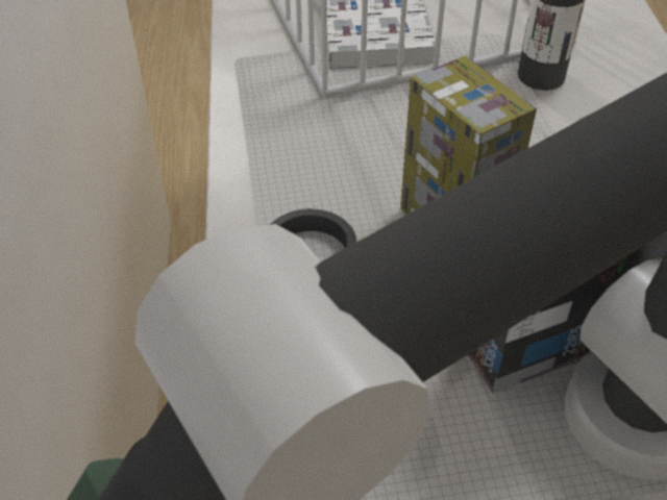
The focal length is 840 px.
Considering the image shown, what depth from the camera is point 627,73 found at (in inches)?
41.88

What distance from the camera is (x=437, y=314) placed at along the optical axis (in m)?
0.349

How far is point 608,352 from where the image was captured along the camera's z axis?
0.637 m

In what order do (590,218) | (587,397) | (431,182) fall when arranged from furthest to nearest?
(431,182) > (587,397) > (590,218)

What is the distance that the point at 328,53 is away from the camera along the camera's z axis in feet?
3.498

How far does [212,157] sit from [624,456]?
54.1 cm

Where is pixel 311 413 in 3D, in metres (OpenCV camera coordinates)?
(-0.008, 0.058, 0.299)

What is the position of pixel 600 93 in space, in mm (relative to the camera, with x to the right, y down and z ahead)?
(330, -194, 1036)

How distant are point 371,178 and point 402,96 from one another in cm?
15.5

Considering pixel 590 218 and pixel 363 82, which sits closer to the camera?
pixel 590 218

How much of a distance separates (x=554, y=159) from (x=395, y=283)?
0.100 meters

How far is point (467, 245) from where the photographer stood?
14.05 inches

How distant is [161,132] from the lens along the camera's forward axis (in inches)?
86.86

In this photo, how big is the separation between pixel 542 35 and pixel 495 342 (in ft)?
1.473

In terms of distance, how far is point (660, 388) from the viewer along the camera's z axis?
1.981 ft

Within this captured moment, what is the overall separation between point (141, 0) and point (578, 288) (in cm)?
229.4

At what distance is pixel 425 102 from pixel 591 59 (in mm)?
420

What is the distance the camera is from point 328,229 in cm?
86.3

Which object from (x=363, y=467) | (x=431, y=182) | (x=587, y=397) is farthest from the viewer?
(x=431, y=182)

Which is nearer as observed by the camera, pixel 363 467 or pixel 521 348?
pixel 363 467

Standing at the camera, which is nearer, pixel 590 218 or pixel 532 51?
pixel 590 218

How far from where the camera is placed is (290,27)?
43.79 inches

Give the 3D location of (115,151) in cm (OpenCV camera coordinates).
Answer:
(-35.7, -16.1, 137.2)
